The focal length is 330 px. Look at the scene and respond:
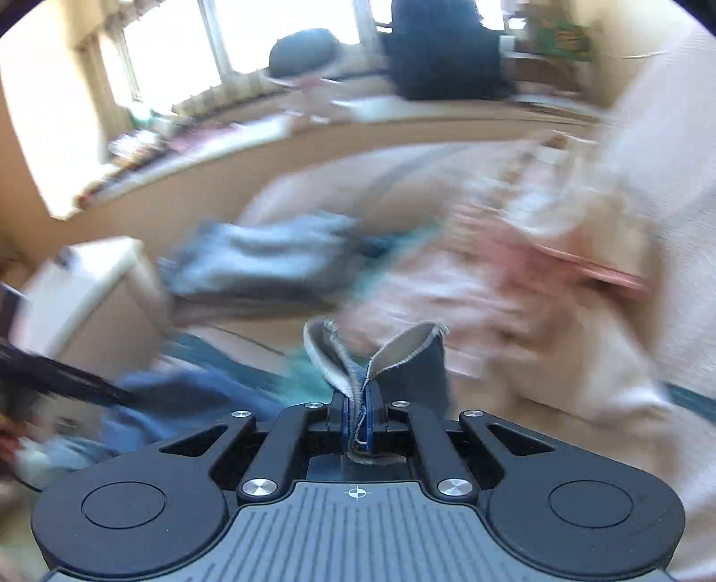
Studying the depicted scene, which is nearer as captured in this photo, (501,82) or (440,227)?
(440,227)

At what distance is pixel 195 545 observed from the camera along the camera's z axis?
38mm

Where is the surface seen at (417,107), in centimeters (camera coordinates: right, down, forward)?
(15.6, -55.1, 78.0)

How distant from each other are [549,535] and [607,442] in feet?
0.710

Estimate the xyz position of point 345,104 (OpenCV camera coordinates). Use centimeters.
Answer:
(-3.8, -53.3, 75.1)

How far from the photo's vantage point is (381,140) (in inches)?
29.20

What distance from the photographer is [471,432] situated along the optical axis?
0.078 metres

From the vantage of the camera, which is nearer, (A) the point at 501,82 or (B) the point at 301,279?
(B) the point at 301,279

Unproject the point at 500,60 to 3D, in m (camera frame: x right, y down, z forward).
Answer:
(0.441, -0.784, 0.764)

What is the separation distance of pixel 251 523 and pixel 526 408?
10.15 inches

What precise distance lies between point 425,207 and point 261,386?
1.157ft

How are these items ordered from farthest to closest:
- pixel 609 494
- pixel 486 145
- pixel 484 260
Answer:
pixel 486 145 > pixel 484 260 > pixel 609 494

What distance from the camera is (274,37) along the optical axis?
1.054 metres

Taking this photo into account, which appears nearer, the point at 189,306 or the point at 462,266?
the point at 462,266

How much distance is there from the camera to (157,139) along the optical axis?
1196 mm

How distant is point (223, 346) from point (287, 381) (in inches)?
4.37

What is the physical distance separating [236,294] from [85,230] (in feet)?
4.265

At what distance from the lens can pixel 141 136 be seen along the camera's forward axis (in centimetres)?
119.3

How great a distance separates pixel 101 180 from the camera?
1.080 metres

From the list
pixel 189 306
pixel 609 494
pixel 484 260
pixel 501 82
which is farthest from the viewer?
pixel 501 82

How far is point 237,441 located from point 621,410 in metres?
0.232

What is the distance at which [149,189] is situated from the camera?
93.2 centimetres

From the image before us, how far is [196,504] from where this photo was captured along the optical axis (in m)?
0.047
